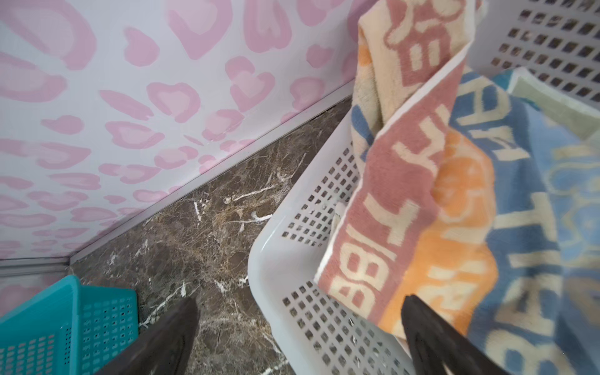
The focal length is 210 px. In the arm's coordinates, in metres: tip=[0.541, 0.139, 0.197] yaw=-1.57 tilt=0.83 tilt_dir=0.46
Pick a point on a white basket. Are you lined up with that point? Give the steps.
White basket: at (328, 341)
Where the gripper would land, going straight down: (348, 277)
Gap right in the picture ≈ -0.023 m
Gap up in the picture ≈ -0.051 m
Picture right, in the arm's axes = (cos(yaw), sin(yaw)) = (cos(-1.57), sin(-1.57)) = (0.001, -1.000)
Picture up, in the arm's axes = (-sin(yaw), cos(yaw)) = (1.000, 0.001)
Move = gap right × picture right + gap up × picture up = -0.023 × (0.001, -1.000) + (-0.051) × (1.000, 0.001) = (-0.051, 0.023) m
Target = tip + move = (0.541, 0.139) + (-0.051, 0.023) = (0.490, 0.162) m
Distance to move = √((-0.051)² + 0.023²) = 0.056 m
Lined up (within 0.02 m)? 0.056 ≥ 0.02, so no
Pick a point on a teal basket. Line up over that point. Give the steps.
Teal basket: at (88, 339)
Where the gripper would land, going straight down: (348, 277)
Gap right in the picture ≈ -0.386 m
Gap up in the picture ≈ -0.097 m
Picture right, in the arm's axes = (cos(yaw), sin(yaw)) = (cos(-1.57), sin(-1.57)) = (0.001, -1.000)
Picture up, in the arm's axes = (-sin(yaw), cos(yaw)) = (1.000, 0.001)
Move = gap right × picture right + gap up × picture up = -0.386 × (0.001, -1.000) + (-0.097) × (1.000, 0.001) = (-0.097, 0.386) m
Target = tip + move = (0.541, 0.139) + (-0.097, 0.386) = (0.444, 0.525) m
Distance to move = √((-0.097)² + 0.386²) = 0.398 m
Lined up already (within 0.02 m)? 0.398 ≥ 0.02, so no
